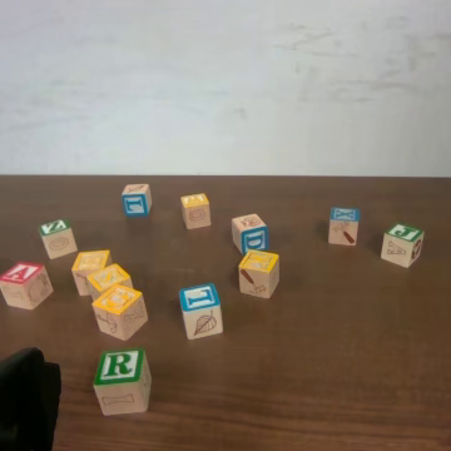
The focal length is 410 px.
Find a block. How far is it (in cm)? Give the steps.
Position in the image: (123, 368)
Edge pixels: (119, 351), (125, 412)
Span in pixels = sqrt((125 - 119)^2 + (412 - 351)^2) = 61 px
Actual span: about 4.1 cm
Distance from the camera = focal length * actual span / span in pixels = 410 * 4.1 / 61 = 27.6 cm
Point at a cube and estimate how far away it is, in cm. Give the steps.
Position in the image: (23, 282)
Edge pixels: (5, 301), (45, 271)
Span in pixels = sqrt((45 - 5)^2 + (301 - 271)^2) = 50 px
Actual span: about 4.6 cm
Distance from the camera = focal length * actual span / span in pixels = 410 * 4.6 / 50 = 37.7 cm
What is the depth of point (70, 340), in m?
0.342
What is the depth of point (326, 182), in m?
0.610
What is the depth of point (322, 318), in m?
0.353
